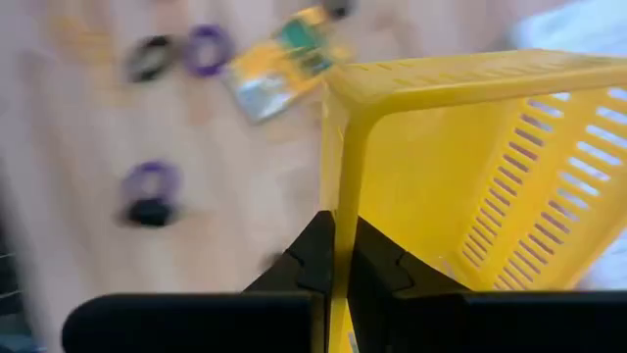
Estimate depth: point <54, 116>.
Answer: about 14.2 inches
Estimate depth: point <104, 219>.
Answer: about 14.1 inches
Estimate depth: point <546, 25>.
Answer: about 7.5 inches
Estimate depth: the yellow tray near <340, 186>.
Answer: about 3.0 inches
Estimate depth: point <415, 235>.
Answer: about 6.8 inches
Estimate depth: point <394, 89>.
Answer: about 2.8 inches
